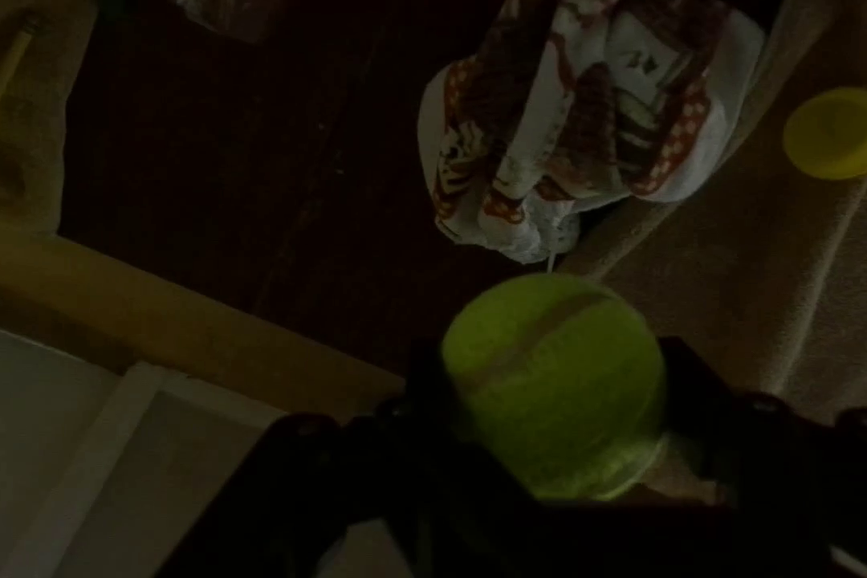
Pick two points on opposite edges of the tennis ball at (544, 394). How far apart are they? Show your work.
Real size ~ 5.1 cm
Opposite edges: (464, 422), (661, 355)
Size in pixels = sqrt((661 - 464)**2 + (422 - 355)**2) = 208 px
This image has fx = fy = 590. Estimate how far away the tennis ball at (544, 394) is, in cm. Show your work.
Depth = focal length * real size / size in pixels = 590 * 5.1 / 208 = 14.5 cm
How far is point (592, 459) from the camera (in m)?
0.136
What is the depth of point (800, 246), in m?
0.446
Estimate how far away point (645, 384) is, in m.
0.141
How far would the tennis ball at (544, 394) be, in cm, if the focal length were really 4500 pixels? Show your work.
Depth = focal length * real size / size in pixels = 4500 * 5.1 / 208 = 110.3 cm
